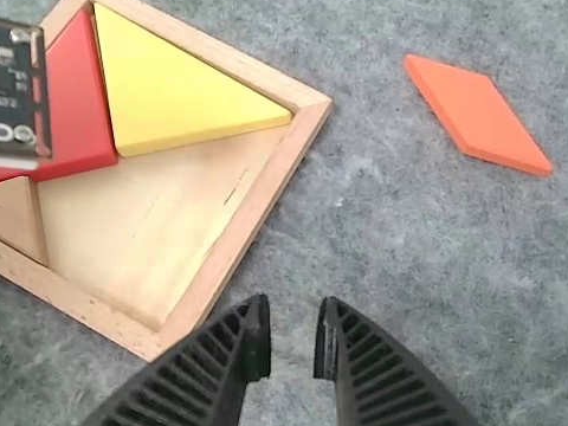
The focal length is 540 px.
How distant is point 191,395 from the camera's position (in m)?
0.095

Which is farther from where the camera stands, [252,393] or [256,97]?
[256,97]

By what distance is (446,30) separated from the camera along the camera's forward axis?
0.791 ft

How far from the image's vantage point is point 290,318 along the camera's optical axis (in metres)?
0.198

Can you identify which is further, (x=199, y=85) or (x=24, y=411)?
(x=199, y=85)

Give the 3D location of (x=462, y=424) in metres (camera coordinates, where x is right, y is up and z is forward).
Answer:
(0.029, -0.034, 0.086)

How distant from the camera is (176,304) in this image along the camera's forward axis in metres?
0.194

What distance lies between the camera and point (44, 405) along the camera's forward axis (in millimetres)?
189

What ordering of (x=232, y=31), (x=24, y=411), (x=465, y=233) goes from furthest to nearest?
1. (x=232, y=31)
2. (x=465, y=233)
3. (x=24, y=411)

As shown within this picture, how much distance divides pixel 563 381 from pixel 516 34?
0.149 metres

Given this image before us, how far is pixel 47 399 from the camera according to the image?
18.9 cm

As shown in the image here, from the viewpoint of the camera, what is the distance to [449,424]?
86 mm

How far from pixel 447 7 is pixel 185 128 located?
0.132 m

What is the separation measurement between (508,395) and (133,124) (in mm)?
173

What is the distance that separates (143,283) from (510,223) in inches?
5.67

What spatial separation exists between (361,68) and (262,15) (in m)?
0.051

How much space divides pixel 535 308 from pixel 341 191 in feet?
0.281

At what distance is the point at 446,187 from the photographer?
216 millimetres

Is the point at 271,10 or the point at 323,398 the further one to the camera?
the point at 271,10

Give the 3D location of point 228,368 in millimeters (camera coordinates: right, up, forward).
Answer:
(-11, -30, 103)

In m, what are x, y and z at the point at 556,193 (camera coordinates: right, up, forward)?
(0.110, 0.008, 0.217)

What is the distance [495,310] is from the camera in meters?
0.200

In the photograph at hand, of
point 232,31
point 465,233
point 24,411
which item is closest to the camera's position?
point 24,411
